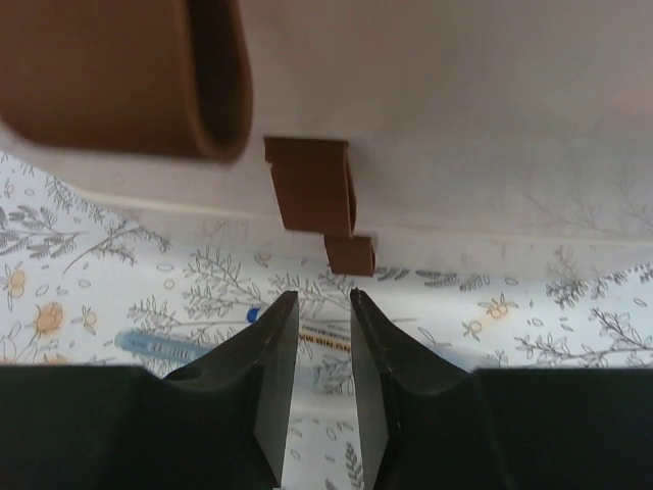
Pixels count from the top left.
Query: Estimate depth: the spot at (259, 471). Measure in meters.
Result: ~0.07m
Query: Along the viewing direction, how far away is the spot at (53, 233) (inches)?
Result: ~10in
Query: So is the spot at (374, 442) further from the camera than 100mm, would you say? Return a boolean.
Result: false
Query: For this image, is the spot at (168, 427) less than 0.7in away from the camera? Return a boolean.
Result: false
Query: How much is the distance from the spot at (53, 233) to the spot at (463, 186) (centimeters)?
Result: ~27cm
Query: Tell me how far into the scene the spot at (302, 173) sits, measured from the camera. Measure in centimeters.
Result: ~11cm
